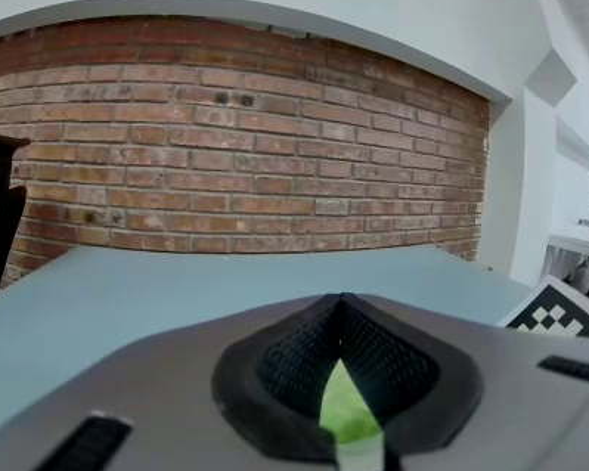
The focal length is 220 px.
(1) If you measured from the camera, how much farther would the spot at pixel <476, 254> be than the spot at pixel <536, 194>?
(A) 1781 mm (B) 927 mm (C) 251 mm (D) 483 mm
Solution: C
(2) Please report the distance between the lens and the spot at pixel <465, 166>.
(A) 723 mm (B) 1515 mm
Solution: A
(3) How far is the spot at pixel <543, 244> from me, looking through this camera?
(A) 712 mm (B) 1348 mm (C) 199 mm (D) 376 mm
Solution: A
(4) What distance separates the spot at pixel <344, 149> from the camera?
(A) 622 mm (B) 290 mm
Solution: A
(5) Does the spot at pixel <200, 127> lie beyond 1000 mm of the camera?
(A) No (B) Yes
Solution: A
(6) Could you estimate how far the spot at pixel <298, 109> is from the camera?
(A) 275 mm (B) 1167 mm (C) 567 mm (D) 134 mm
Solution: C
